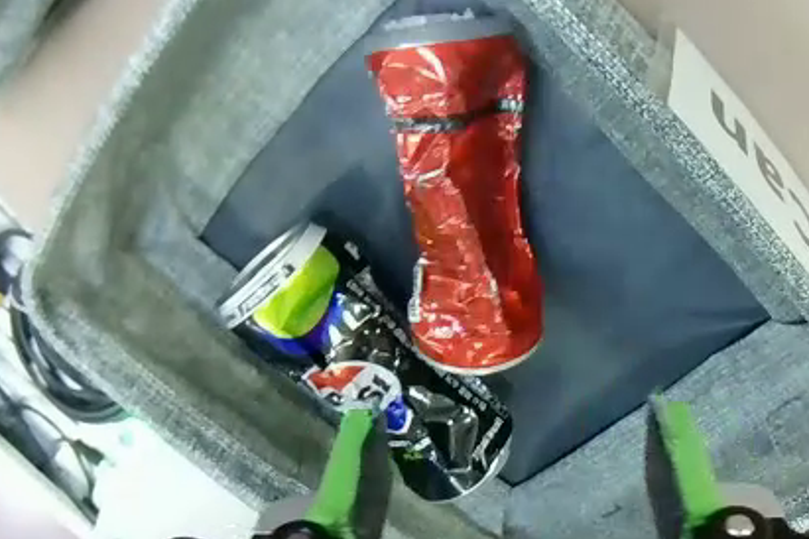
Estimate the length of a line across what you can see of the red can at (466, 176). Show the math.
Physical span ≈ 12.9 cm
Edges: (440, 16), (498, 369)
Span in the image = √((498 − 440)² + (369 − 16)²) = 358 px
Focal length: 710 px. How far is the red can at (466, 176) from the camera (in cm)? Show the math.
Distance = focal length × physical span / span in the image = 710 × 12.9 / 358 = 25.6 cm
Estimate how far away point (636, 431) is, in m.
0.326
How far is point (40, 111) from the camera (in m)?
0.284
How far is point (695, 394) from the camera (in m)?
0.311
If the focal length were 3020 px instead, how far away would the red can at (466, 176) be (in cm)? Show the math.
Distance = focal length × physical span / span in the image = 3020 × 12.9 / 358 = 108.8 cm
